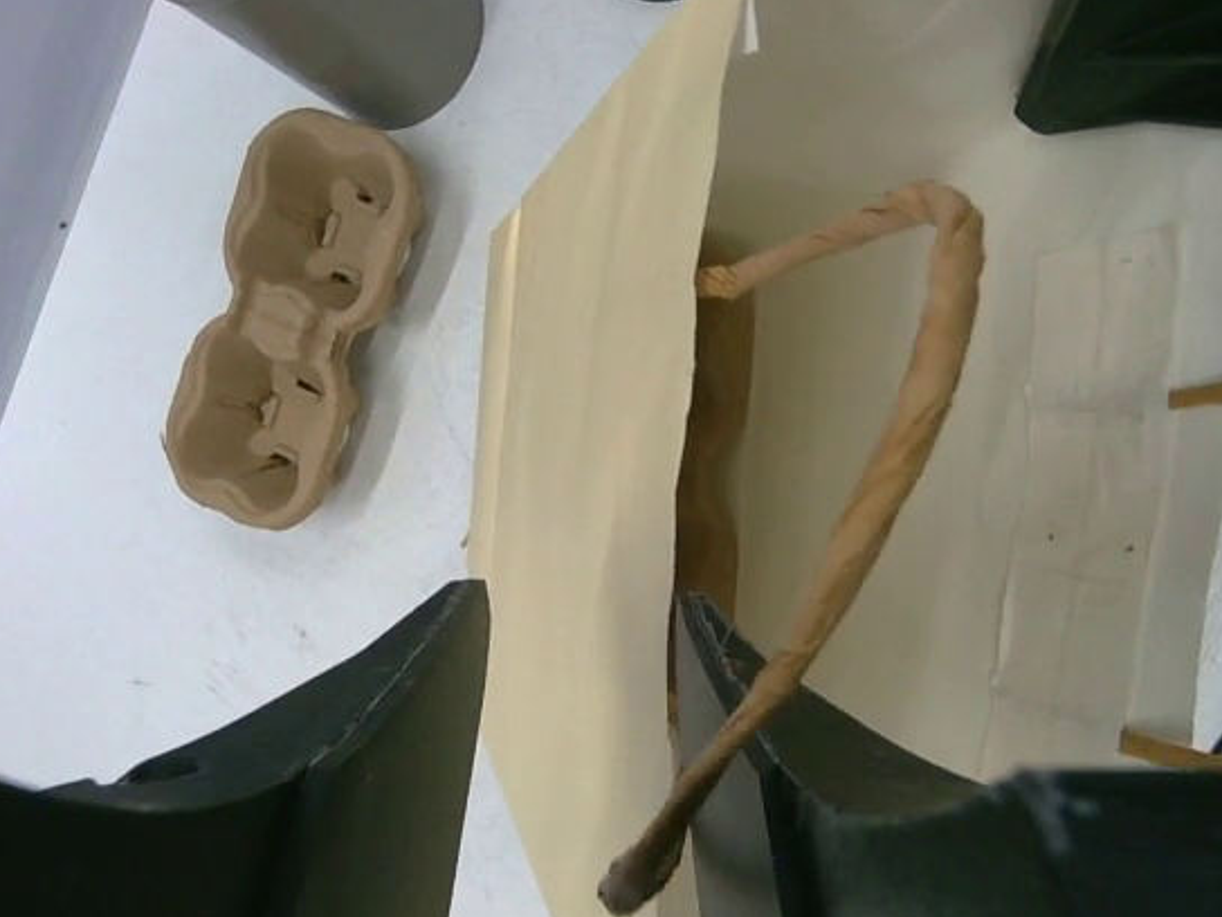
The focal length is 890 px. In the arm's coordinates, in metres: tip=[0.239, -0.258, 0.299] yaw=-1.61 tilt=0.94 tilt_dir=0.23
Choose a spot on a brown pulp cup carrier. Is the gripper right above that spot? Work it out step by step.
Brown pulp cup carrier: pixel (297, 318)
Spot straight below the gripper: (807, 549)
Error right in the picture ≈ -0.249 m
Error up in the picture ≈ 0.114 m
Picture right, in the arm's axes = (cos(yaw), sin(yaw)) = (cos(-1.61), sin(-1.61)) = (-0.039, -0.999)
Picture up, in the arm's axes = (-sin(yaw), cos(yaw)) = (0.999, -0.039)
Move = error right × picture right + error up × picture up = -0.249 × (-0.039, -0.999) + 0.114 × (0.999, -0.039) = (0.124, 0.244) m
Target = tip + move = (0.239, -0.258) + (0.124, 0.244) = (0.363, -0.014) m
Length of the move = √(0.124² + 0.244²) = 0.274 m
Lined up (within 0.02 m)? 0.274 ≥ 0.02, so no
